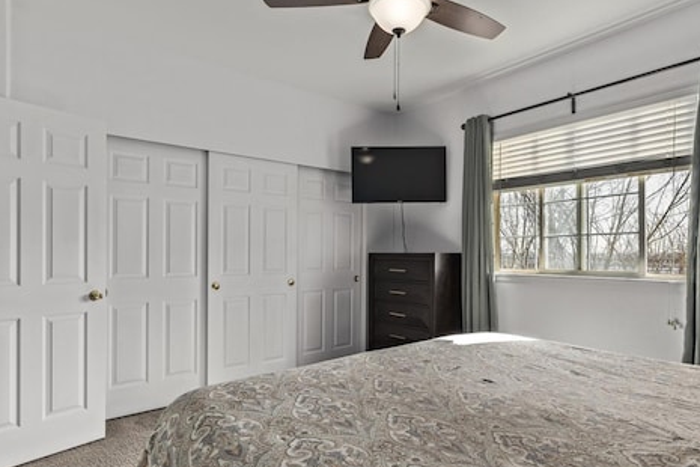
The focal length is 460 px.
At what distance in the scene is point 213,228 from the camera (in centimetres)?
373

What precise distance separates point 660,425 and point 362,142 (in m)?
3.89

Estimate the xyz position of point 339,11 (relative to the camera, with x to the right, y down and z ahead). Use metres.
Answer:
(-0.06, -1.36, 2.89)

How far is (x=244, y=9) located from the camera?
9.47 ft

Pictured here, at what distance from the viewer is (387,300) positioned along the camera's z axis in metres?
4.16

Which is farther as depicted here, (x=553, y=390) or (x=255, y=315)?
(x=255, y=315)

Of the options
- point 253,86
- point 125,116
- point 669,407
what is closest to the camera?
point 669,407

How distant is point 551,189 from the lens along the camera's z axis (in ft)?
11.5

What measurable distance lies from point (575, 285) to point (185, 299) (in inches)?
115

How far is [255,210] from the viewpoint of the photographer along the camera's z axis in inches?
156

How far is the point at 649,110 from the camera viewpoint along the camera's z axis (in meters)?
2.90

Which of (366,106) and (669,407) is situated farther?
(366,106)

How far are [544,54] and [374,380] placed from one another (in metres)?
2.93

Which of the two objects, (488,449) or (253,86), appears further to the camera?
(253,86)

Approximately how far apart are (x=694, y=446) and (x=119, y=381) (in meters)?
3.36

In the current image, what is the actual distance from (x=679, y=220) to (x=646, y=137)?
573mm

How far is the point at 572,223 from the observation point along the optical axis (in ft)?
11.0

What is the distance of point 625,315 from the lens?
9.60 feet

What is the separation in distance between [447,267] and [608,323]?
130 centimetres

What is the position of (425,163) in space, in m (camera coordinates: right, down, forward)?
(0.69, -0.63, 4.19)

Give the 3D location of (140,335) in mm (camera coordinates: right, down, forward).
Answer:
(-1522, 748, 3368)

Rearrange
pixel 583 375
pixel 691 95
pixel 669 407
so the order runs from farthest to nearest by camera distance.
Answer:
pixel 691 95 → pixel 583 375 → pixel 669 407

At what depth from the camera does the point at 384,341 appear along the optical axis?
13.6 ft
